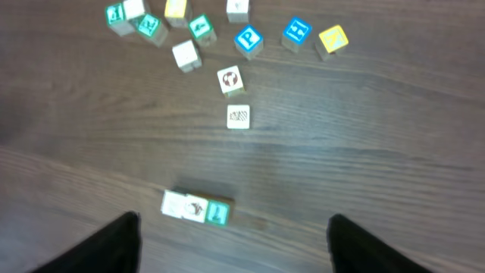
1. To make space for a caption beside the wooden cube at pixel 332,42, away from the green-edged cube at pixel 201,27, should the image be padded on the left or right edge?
right
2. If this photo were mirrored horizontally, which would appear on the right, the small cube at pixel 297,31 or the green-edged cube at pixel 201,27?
the green-edged cube
